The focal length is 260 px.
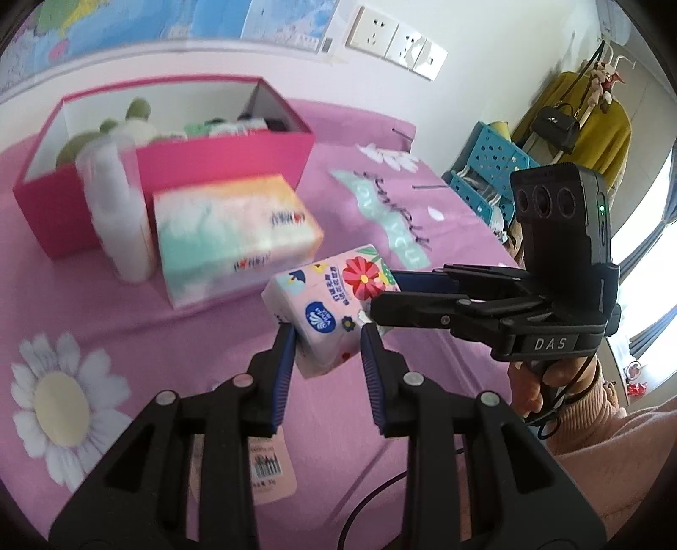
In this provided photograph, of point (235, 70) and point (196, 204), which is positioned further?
point (235, 70)

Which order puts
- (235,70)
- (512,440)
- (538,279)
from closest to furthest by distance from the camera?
1. (512,440)
2. (538,279)
3. (235,70)

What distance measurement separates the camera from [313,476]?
13.8 cm

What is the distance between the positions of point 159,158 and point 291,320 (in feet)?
0.509

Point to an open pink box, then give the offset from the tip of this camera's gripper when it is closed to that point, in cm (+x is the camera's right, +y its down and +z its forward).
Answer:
(220,154), offset (-8.7, -12.6, 5.5)

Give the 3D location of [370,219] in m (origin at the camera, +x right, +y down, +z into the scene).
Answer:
(0.054, -0.059, 0.322)

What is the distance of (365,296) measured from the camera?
0.135 meters

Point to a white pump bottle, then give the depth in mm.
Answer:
[116, 207], 123 mm

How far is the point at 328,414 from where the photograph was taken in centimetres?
17.2

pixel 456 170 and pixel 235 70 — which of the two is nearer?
pixel 235 70

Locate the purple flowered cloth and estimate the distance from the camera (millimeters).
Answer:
(451, 363), 233 millimeters

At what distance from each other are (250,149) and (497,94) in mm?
845

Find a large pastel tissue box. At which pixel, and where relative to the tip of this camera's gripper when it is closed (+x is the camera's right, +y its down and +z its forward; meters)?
[233,236], offset (-0.065, -0.055, 0.039)

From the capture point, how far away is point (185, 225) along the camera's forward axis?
15.9 centimetres

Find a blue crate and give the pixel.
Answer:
[491,169]

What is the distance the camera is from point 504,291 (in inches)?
6.12

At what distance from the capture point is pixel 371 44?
0.330 m

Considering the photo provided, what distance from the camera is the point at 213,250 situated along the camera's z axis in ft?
0.522

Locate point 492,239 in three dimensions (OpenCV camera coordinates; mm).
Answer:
(315, -51, 426)

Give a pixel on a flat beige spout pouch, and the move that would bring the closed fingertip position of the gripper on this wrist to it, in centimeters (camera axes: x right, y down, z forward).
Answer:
(267, 474), offset (-3.5, 8.6, -1.8)

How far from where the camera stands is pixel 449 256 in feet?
1.115

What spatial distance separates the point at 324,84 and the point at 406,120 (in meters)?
0.257

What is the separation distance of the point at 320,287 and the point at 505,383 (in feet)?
0.904
